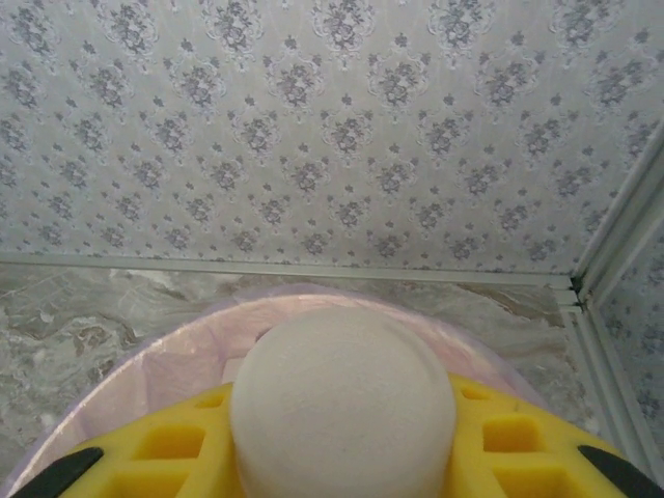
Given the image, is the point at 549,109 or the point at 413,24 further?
the point at 549,109

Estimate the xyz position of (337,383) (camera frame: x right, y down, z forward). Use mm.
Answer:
(1, 23, 68)

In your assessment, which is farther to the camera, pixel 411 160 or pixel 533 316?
pixel 533 316

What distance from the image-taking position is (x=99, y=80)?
48.1 cm

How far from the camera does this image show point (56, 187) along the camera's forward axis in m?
0.61

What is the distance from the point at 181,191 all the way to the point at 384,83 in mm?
332

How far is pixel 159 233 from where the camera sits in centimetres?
66.9

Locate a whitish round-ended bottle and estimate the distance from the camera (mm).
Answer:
(342, 404), 66 mm

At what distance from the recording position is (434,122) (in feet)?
1.57

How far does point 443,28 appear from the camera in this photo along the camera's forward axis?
1.323ft

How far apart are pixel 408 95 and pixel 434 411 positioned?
445mm

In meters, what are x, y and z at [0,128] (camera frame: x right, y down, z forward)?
(-0.451, -0.165, 0.544)

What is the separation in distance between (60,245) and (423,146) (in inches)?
25.40

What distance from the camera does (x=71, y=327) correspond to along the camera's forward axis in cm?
60.3

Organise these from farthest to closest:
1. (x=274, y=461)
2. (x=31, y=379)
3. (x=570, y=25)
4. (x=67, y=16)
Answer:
(x=31, y=379) > (x=67, y=16) > (x=570, y=25) > (x=274, y=461)

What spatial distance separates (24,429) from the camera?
50.2cm

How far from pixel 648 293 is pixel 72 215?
2.790ft

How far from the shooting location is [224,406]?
76mm
